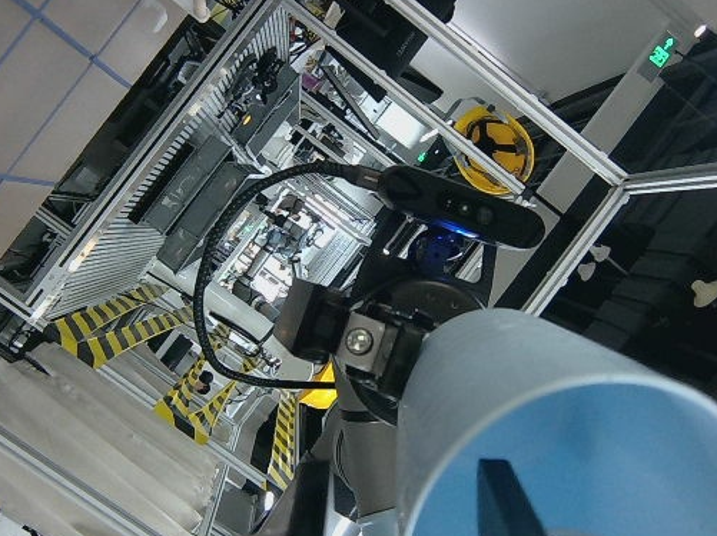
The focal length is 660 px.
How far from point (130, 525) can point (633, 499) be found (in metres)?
1.385

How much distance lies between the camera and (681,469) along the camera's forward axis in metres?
0.166

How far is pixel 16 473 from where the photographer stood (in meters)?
2.222

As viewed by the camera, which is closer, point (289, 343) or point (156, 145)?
point (289, 343)

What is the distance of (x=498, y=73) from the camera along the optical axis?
132.0cm

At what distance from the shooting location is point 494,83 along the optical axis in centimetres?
133.0

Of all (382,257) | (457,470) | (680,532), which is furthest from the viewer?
(382,257)

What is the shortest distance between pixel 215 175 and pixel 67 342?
25.92 inches

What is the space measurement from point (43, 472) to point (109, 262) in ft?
3.012

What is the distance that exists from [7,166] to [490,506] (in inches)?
43.43

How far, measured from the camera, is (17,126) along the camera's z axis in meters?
0.988

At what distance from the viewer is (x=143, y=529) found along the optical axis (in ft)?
4.518

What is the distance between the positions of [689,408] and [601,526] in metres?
0.045

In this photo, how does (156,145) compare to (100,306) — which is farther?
(100,306)

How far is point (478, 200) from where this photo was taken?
13.32 inches

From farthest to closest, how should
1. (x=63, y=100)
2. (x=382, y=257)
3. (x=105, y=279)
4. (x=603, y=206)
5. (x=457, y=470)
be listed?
(x=105, y=279) → (x=603, y=206) → (x=63, y=100) → (x=382, y=257) → (x=457, y=470)

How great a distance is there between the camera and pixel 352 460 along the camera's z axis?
0.447 meters

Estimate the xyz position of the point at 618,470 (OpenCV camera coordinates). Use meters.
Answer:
(0.073, 0.057, 0.187)

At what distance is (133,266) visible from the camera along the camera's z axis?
2.561 metres

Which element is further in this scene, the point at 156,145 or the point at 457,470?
the point at 156,145

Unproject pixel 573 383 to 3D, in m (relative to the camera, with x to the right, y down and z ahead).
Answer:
(0.043, 0.023, 0.133)

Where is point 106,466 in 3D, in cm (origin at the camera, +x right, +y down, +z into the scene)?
(-108.3, 85.5, 285.4)

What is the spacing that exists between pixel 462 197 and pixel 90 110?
1032mm
